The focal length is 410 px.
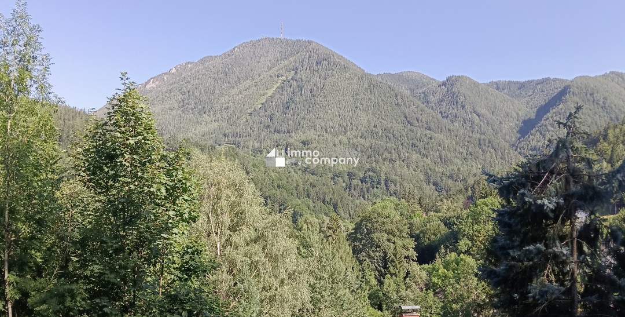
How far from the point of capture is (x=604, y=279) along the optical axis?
1063cm

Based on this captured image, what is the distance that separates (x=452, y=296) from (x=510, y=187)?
27.5 m

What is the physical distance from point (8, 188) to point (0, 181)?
63 centimetres

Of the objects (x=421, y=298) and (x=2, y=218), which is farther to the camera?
(x=421, y=298)

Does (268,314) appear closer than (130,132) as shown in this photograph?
No

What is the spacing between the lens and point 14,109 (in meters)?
10.5

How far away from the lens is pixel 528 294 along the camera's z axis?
10.9 m

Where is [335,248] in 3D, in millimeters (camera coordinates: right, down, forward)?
(3047, 11661, 52750)

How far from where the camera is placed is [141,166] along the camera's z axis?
10.1 m

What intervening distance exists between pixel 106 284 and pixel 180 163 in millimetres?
3463

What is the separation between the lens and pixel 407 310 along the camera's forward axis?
4003 cm

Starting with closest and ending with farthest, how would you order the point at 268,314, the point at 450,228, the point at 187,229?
the point at 187,229, the point at 268,314, the point at 450,228

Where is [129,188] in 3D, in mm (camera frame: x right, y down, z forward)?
(-4302, 707, 9531)

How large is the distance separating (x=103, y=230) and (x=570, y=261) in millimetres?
11828

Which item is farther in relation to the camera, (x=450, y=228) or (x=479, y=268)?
(x=450, y=228)

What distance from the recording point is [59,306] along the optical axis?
898cm

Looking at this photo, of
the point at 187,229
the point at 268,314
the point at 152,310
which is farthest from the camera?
the point at 268,314

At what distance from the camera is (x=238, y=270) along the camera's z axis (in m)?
21.5

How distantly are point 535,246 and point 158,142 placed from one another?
34.5 ft

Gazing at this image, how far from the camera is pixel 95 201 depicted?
990 cm

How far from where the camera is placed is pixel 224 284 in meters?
20.3

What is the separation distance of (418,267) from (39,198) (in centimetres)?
5058

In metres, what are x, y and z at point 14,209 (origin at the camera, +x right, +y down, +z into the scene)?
(-7.25, 1.24, 9.88)
